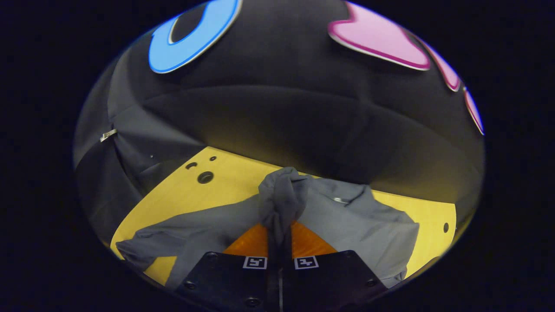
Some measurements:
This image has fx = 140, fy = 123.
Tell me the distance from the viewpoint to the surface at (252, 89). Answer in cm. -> Around 19.6 cm.
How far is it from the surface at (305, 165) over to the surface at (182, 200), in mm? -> Around 351 mm.
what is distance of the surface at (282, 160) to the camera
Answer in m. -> Around 0.360 m.
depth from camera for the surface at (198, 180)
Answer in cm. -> Around 36.3 cm.
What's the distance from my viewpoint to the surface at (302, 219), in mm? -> Around 207 mm.
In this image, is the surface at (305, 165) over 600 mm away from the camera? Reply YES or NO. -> NO.
